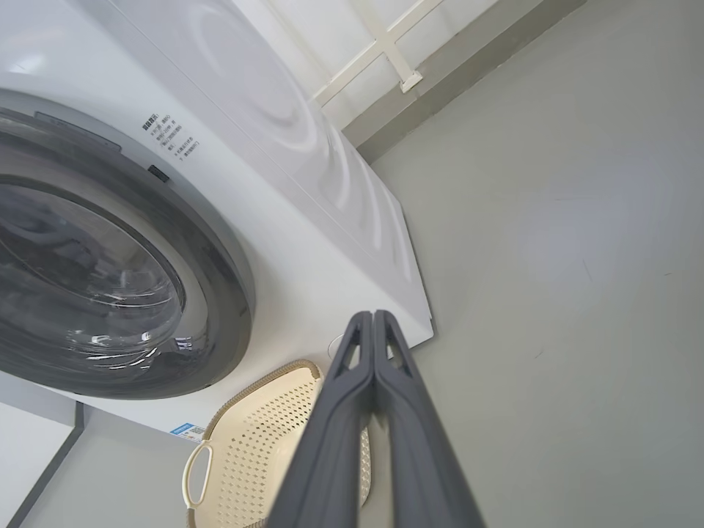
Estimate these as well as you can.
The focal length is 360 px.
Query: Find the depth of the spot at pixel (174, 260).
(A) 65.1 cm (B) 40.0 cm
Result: B
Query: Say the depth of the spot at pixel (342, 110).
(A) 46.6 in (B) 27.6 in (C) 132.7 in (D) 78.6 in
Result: A
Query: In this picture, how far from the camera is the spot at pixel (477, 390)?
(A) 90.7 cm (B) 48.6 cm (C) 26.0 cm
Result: B
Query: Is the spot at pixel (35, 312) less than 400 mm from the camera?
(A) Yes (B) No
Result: B
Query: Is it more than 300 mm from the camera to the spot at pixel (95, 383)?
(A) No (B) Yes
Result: B
